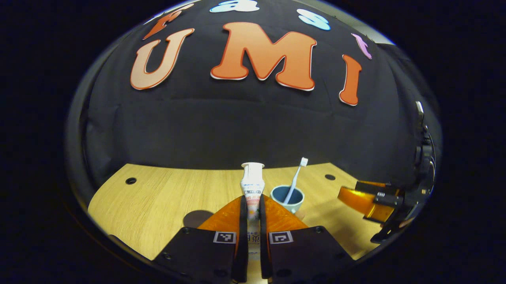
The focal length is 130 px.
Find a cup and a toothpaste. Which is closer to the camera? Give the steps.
Cup: pixel (280, 190), depth ≈ 30.7 cm
Toothpaste: pixel (252, 182), depth ≈ 13.4 cm
Depths: 13.4 < 30.7
Closer to the camera: toothpaste
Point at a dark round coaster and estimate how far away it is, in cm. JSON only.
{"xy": [197, 216], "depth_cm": 29.0}
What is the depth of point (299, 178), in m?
0.562
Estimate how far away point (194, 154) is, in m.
0.476
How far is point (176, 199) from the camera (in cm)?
33.5
